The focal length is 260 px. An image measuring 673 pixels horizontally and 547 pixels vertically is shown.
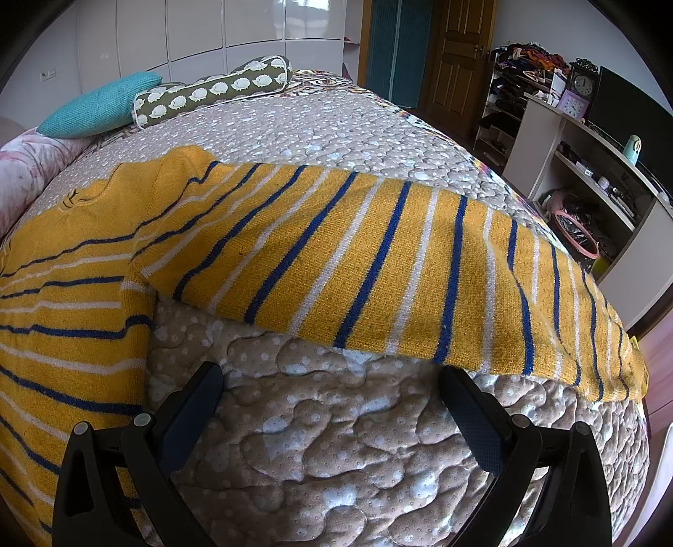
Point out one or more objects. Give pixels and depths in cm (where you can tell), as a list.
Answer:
- green bolster (214,88): 43.2 cm
- desk (589,160)
- teal pillow (100,105)

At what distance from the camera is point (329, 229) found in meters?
0.145

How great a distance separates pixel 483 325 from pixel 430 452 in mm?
61

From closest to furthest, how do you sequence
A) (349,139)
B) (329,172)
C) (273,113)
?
1. (329,172)
2. (349,139)
3. (273,113)

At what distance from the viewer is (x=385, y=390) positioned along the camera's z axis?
0.324 feet

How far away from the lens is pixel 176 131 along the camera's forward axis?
13.10 inches

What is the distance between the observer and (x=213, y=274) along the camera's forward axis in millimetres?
124

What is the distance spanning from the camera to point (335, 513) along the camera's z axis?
6.7cm

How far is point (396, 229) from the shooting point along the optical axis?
148mm

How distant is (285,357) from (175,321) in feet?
0.204

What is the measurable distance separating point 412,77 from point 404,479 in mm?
3375

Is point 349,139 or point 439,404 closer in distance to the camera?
point 439,404

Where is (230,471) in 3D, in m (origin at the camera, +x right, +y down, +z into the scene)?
(-0.039, 0.070, 0.076)

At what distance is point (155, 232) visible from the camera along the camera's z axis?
0.139 meters

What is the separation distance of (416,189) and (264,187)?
11.2cm

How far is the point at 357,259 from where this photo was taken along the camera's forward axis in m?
0.133

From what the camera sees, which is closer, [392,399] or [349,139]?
[392,399]

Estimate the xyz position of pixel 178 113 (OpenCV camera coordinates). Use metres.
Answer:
(-0.372, -0.427, 0.435)
